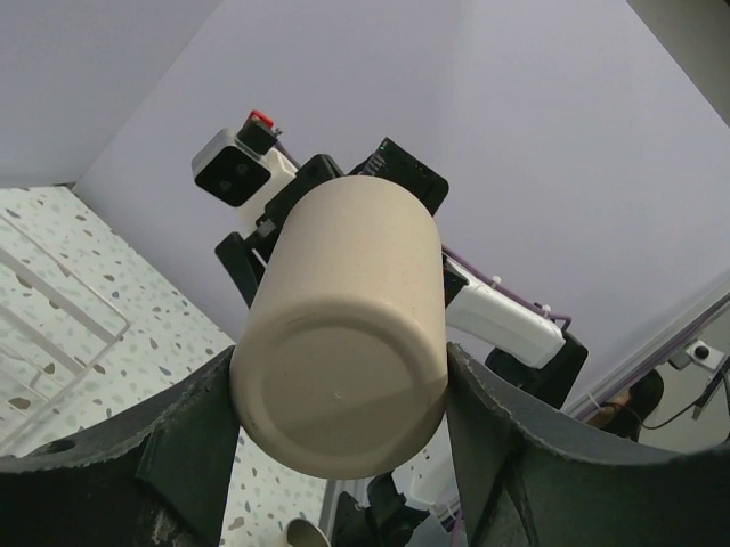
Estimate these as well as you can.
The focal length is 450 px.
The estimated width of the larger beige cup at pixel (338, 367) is 6 cm.
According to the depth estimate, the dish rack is 57 cm from the camera.
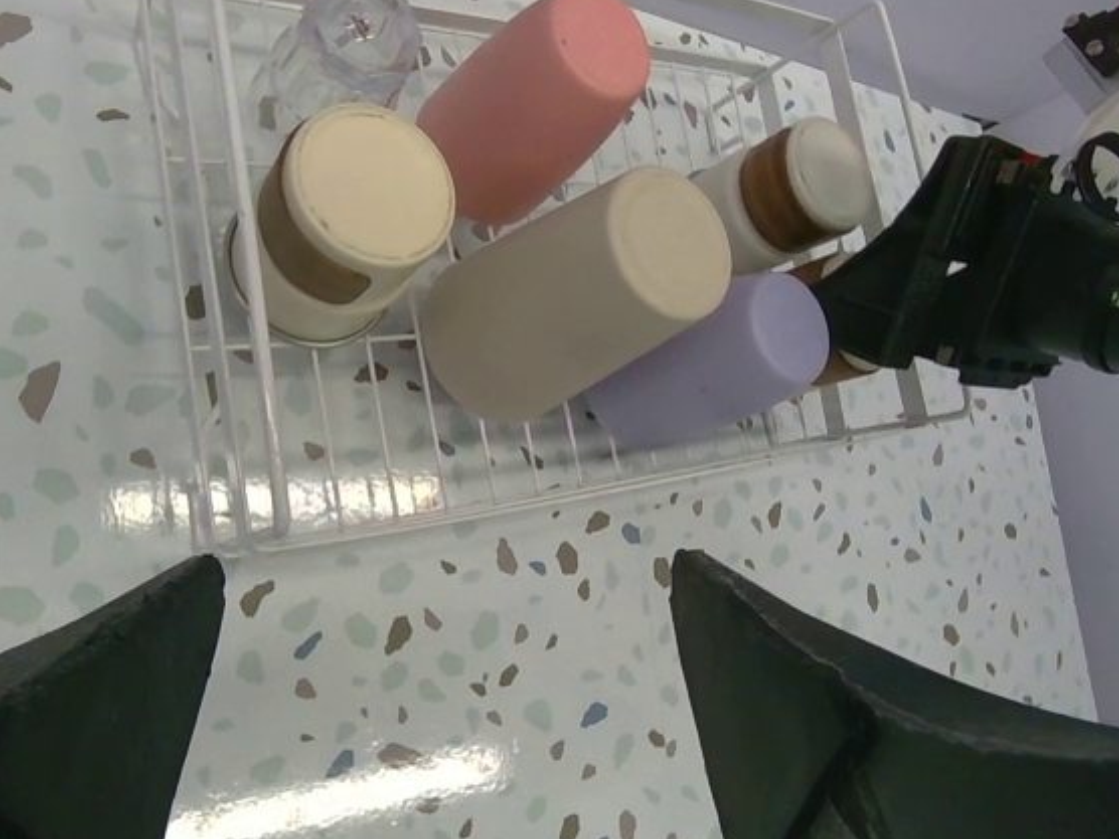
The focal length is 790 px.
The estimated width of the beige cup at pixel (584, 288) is 7 cm.
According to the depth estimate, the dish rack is 39 cm from the camera.
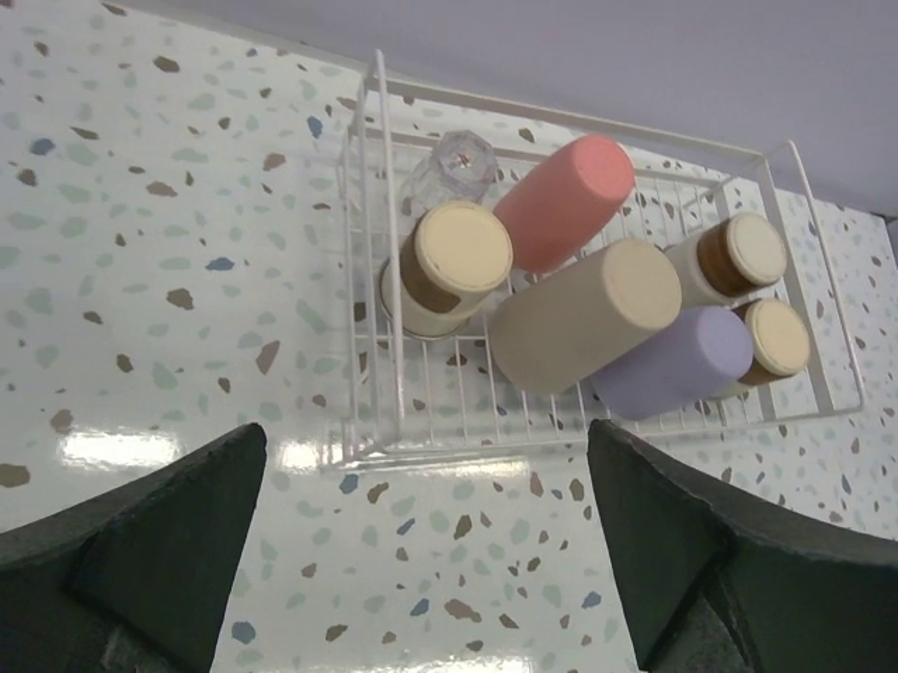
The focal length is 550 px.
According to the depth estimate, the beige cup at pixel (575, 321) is 34 cm from the camera.
